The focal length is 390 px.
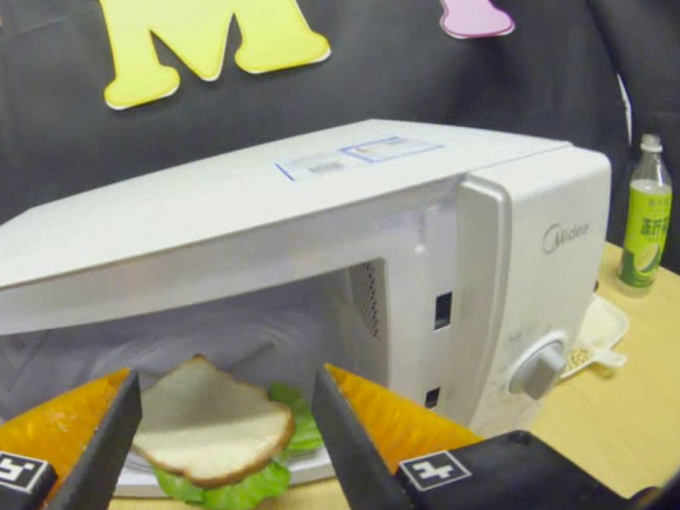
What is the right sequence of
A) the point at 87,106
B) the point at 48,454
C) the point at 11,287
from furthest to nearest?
1. the point at 87,106
2. the point at 11,287
3. the point at 48,454

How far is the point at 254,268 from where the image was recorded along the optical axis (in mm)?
133

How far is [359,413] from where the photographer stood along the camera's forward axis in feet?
0.403

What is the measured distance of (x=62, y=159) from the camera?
404mm

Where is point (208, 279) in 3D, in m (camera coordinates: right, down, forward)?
(-0.047, 0.010, 0.129)

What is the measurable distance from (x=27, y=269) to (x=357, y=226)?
0.466ft

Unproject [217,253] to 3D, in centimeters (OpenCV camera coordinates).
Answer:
(-4.2, 0.0, 12.6)

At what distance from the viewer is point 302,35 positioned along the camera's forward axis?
0.473 m

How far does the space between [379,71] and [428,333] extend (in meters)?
0.485

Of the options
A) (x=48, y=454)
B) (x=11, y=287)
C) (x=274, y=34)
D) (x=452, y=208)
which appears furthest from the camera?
(x=274, y=34)

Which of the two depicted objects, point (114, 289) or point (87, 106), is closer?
point (114, 289)

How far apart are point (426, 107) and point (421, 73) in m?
0.063

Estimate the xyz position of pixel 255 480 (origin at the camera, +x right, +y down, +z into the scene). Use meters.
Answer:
(-0.044, 0.184, 0.222)

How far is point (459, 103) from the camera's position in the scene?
1.865 feet

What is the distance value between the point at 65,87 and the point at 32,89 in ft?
0.178

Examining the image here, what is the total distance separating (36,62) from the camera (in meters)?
0.337

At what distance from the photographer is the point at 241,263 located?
130 millimetres

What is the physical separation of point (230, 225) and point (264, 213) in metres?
0.014

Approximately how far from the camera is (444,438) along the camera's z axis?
0.344 ft

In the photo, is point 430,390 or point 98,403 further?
point 430,390

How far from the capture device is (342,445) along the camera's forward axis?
0.116 metres

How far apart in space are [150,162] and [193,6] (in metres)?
0.284
